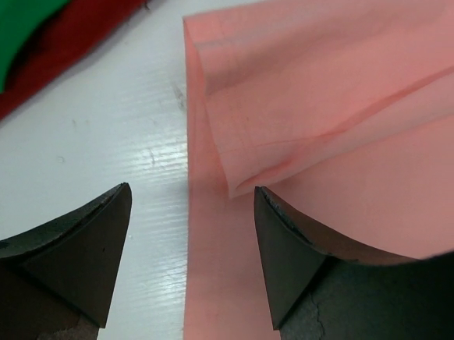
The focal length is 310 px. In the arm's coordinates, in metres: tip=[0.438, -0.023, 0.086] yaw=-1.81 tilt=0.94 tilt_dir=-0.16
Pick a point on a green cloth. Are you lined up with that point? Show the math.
Green cloth: pixel (2, 1)
Spot straight below the gripper: (207, 184)
Gap right in the image ≈ -0.125 m
Gap up in the image ≈ 0.115 m
Image right, in the arm's axes = (cos(yaw), sin(yaw)) = (cos(-1.81), sin(-1.81)) = (-0.237, -0.972)
Image up, in the arm's axes = (-sin(yaw), cos(yaw)) = (0.972, -0.237)
Move = gap right * image right + gap up * image up = -0.125 * (-0.237, -0.972) + 0.115 * (0.972, -0.237) = (0.141, 0.094) m
Goal = tip + move = (0.438, -0.023) + (0.141, 0.094) = (0.579, 0.071) m
Length of the move = sqrt(0.141^2 + 0.094^2) = 0.169 m
Lined up (within 0.02 m)? 0.169 >= 0.02, so no
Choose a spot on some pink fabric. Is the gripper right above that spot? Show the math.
Pink fabric: pixel (321, 88)
Spot straight below the gripper: (207, 184)
Gap right in the image ≈ 0.083 m
Gap up in the image ≈ 0.071 m
Image right, in the arm's axes = (cos(yaw), sin(yaw)) = (cos(-1.81), sin(-1.81)) = (-0.237, -0.972)
Image up, in the arm's axes = (-sin(yaw), cos(yaw)) = (0.972, -0.237)
Move = gap right * image right + gap up * image up = 0.083 * (-0.237, -0.972) + 0.071 * (0.972, -0.237) = (0.049, -0.098) m
Goal = tip + move = (0.438, -0.023) + (0.049, -0.098) = (0.487, -0.121) m
Length of the move = sqrt(0.049^2 + (-0.098)^2) = 0.110 m
Lined up (within 0.02 m)? 0.110 >= 0.02, so no
